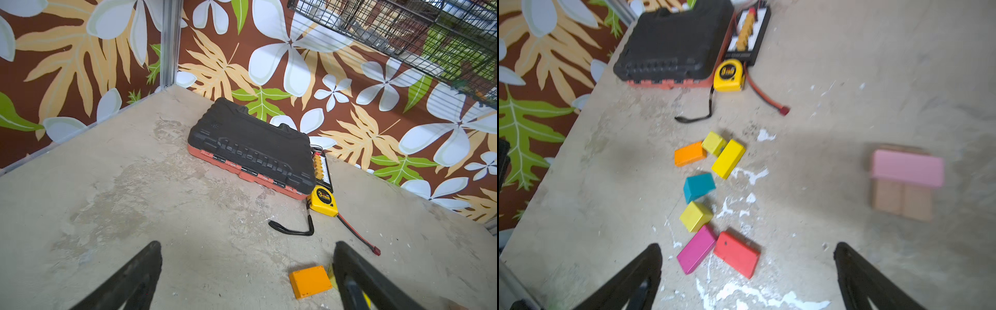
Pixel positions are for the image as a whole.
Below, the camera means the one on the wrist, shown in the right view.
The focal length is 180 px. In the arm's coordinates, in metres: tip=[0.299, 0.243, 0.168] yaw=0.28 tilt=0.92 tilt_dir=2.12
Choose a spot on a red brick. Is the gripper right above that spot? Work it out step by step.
Red brick: at (737, 253)
Spot straight below the gripper: (784, 242)
Error right in the picture ≈ -0.061 m
Error up in the picture ≈ -0.012 m
Picture right, in the arm's axes = (cos(yaw), sin(yaw)) = (cos(0.28), sin(0.28)) = (0.961, 0.276)
Picture up, in the arm's axes = (-sin(yaw), cos(yaw)) = (-0.276, 0.961)
Move = error right * picture right + error up * picture up = -0.061 * (0.961, 0.276) + (-0.012) * (-0.276, 0.961) = (-0.055, -0.028) m
Goal = tip + move = (0.299, 0.243) + (-0.055, -0.028) = (0.244, 0.215) m
Length of the move = sqrt((-0.055)^2 + (-0.028)^2) = 0.062 m
Lined up (within 0.02 m)? 0.062 >= 0.02, so no
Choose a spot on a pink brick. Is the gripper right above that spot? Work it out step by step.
Pink brick: at (907, 167)
Spot straight below the gripper: (784, 242)
Error right in the picture ≈ 0.143 m
Error up in the picture ≈ 0.070 m
Picture right, in the arm's axes = (cos(yaw), sin(yaw)) = (cos(0.28), sin(0.28)) = (0.961, 0.276)
Picture up, in the arm's axes = (-sin(yaw), cos(yaw)) = (-0.276, 0.961)
Move = error right * picture right + error up * picture up = 0.143 * (0.961, 0.276) + 0.070 * (-0.276, 0.961) = (0.118, 0.107) m
Goal = tip + move = (0.299, 0.243) + (0.118, 0.107) = (0.417, 0.350) m
Length of the move = sqrt(0.118^2 + 0.107^2) = 0.159 m
Lined up (within 0.02 m)? 0.159 >= 0.02, so no
